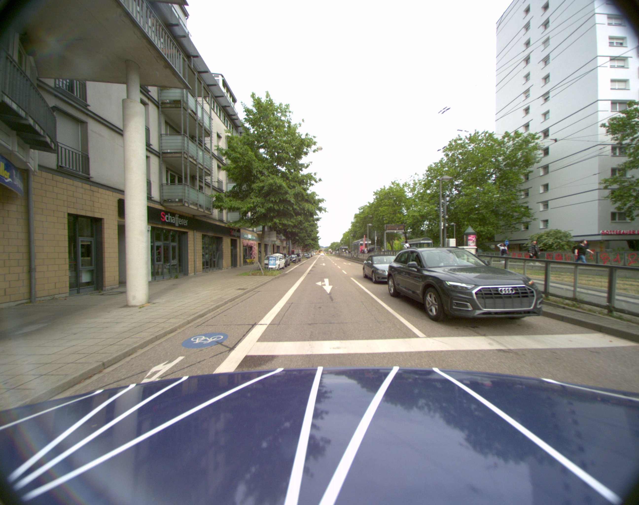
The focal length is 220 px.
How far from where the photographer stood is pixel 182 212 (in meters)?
13.8

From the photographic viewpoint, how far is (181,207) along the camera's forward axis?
12.5 metres

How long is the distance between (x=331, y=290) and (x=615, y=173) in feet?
140

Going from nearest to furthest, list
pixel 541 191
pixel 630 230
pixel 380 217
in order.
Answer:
pixel 630 230, pixel 541 191, pixel 380 217

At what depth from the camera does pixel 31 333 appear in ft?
15.5

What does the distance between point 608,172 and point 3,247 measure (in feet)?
167

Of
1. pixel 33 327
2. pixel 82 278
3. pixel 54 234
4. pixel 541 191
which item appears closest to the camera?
pixel 33 327

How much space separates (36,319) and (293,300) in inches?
267

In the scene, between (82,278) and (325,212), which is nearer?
(82,278)

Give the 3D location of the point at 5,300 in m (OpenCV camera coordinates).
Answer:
(-8.92, 1.28, 6.35)

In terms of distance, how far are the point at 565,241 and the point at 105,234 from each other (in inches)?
1657

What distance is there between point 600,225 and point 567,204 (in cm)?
484

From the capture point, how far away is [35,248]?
7046mm

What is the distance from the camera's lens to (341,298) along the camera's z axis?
29.0 feet

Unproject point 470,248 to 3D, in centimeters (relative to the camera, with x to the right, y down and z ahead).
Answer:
(2205, -100, 3296)

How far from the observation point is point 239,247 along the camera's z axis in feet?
78.2

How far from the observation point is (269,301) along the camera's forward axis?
808 centimetres

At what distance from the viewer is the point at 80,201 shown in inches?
328

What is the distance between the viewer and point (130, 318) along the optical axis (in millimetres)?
5705

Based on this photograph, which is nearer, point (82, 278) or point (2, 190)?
point (2, 190)

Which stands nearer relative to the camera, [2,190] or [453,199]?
[2,190]

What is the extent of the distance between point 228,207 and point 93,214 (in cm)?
655

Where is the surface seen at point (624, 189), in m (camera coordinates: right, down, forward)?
(33.21, -7.17, 24.55)
